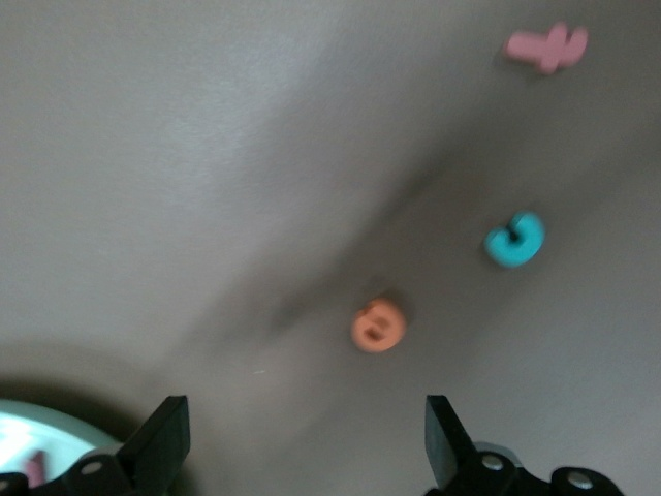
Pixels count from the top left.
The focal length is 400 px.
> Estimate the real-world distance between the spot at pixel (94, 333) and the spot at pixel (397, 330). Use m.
0.163 meters.
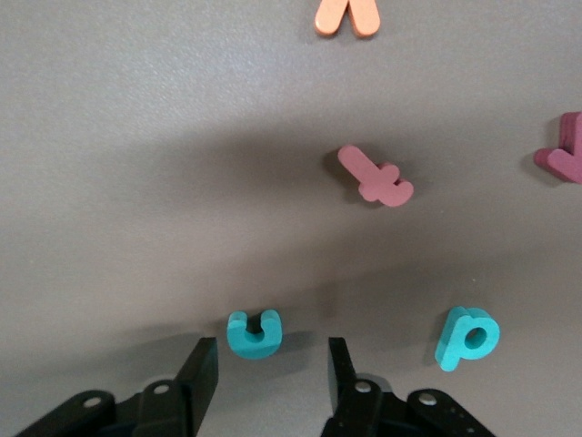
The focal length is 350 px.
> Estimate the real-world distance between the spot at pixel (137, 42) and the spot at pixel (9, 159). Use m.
0.067 meters.
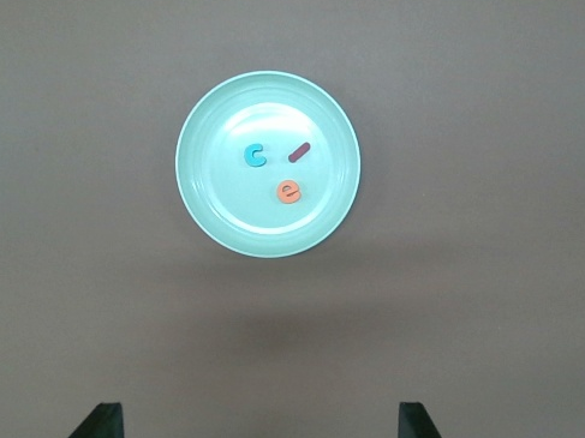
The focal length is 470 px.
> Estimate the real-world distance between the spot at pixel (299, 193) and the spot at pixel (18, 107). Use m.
0.328 meters.
